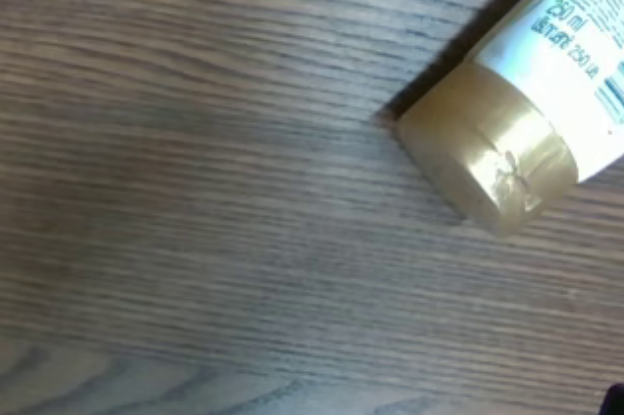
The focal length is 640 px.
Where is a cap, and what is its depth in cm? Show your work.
Position in the image: (486, 145)
Edge pixels: (436, 88), (540, 209)
Size in pixels = √((540 − 436)² + (209 − 88)²) = 160 px
Physical size ≈ 4.5 cm
Distance from the camera = focal length × physical size / size in pixels = 640 × 4.5 / 160 = 18.0 cm
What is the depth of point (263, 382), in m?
0.232
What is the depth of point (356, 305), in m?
0.226
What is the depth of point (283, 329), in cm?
22.9
